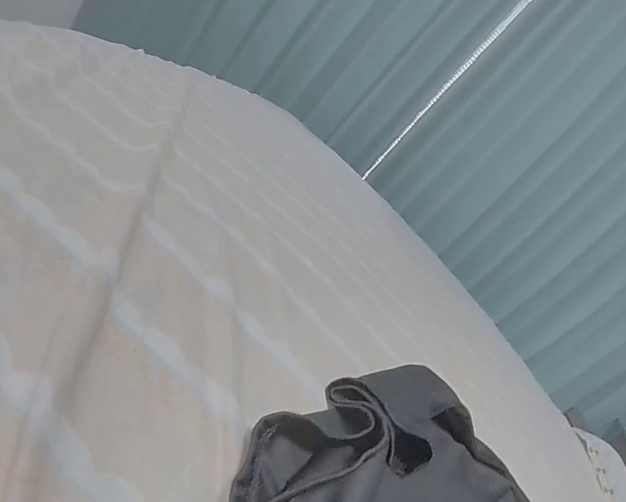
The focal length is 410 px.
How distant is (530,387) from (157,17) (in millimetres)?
2038

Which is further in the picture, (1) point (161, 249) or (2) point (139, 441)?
(1) point (161, 249)

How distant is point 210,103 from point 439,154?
3.728 ft

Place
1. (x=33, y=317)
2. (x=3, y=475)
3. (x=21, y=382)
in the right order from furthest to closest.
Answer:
(x=33, y=317) > (x=21, y=382) > (x=3, y=475)

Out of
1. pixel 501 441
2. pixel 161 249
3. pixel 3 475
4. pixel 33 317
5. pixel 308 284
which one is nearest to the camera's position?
pixel 3 475

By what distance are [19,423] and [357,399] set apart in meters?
0.20

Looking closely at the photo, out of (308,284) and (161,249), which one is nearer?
(161,249)

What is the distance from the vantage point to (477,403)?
50.7 cm

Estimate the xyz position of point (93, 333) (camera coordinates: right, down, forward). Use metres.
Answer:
(-0.091, 0.031, 0.152)

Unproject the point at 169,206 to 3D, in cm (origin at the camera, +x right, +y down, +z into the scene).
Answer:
(-10.0, -3.5, 28.8)

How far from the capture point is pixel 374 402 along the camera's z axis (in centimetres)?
25.5

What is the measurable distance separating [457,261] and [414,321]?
3.979ft

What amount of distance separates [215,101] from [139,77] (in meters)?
0.21

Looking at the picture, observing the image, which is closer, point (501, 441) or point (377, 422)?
point (377, 422)

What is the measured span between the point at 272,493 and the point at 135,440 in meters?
0.06

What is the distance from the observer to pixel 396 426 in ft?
0.84

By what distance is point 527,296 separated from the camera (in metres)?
1.62

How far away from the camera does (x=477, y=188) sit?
5.270ft

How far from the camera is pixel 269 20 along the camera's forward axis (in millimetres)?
1675

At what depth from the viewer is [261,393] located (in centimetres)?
20.5

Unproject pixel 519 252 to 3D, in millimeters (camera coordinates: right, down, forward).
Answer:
(798, -28, 1602)

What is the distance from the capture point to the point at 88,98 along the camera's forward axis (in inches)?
13.59

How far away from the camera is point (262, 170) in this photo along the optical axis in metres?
0.55
